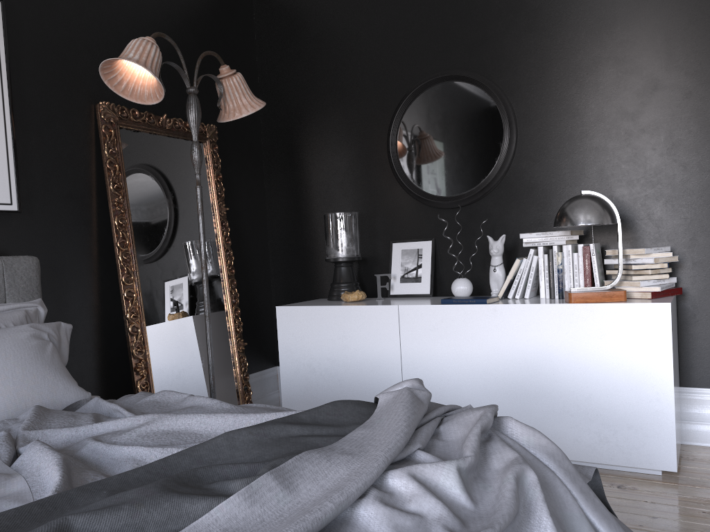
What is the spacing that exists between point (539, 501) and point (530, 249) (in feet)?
8.81

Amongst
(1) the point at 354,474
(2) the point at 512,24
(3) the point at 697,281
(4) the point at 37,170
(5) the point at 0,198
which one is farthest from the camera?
(2) the point at 512,24

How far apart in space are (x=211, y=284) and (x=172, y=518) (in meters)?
3.15

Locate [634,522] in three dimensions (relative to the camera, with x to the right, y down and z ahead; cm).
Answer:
(119, 104, 261)

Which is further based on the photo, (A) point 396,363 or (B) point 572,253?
(A) point 396,363

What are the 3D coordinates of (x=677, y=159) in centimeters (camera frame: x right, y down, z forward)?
(184, -68, 351)

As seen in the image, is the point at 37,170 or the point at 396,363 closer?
the point at 37,170

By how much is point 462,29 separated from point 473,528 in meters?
3.55

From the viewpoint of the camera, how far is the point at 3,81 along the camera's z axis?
3.09 metres

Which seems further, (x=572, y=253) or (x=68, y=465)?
(x=572, y=253)

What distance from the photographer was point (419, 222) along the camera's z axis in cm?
433

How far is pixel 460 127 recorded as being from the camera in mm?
4106

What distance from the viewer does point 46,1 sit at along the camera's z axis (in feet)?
11.0

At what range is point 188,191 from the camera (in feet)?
13.6

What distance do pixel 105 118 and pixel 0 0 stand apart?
76 centimetres

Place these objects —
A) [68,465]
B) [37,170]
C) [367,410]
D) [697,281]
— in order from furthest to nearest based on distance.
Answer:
[697,281] → [37,170] → [367,410] → [68,465]

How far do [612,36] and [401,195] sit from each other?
1638 mm

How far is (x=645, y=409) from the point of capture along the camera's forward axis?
3076mm

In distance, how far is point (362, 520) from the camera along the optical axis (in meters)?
1.31

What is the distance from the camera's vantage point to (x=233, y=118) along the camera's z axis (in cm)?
362

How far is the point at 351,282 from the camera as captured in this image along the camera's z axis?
437 centimetres

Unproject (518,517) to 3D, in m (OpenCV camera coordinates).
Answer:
(0.39, 0.57, 1.45)

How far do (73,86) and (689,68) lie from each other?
11.4ft
